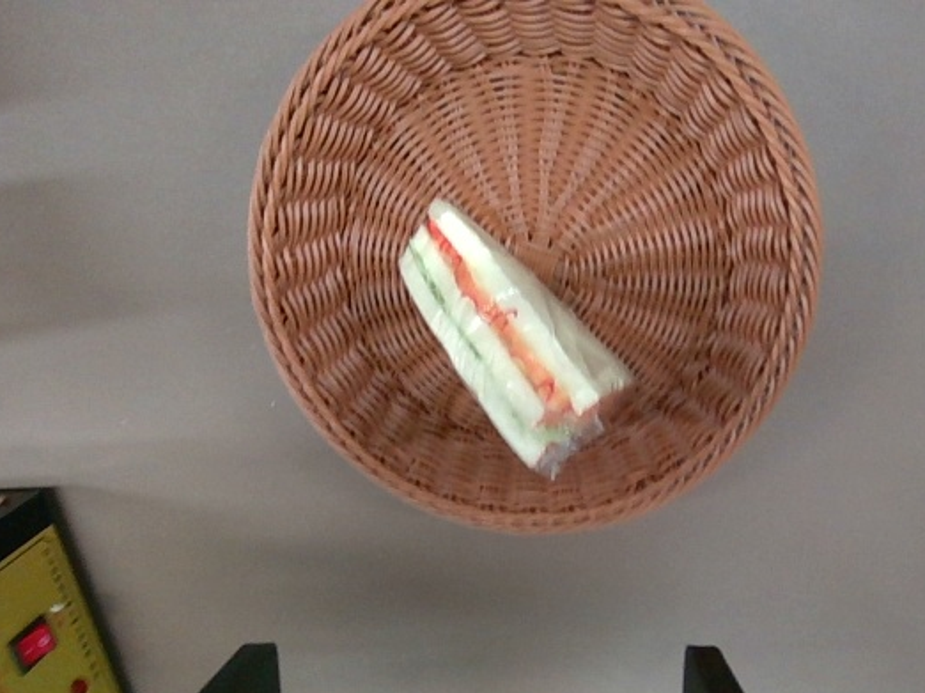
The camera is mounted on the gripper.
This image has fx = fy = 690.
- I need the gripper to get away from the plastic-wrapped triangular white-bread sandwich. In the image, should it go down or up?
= down
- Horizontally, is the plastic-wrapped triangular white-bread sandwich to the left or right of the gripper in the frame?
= right
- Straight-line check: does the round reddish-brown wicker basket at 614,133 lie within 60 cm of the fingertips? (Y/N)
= Y
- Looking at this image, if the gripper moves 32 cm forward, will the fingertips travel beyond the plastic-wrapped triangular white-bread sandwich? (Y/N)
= Y
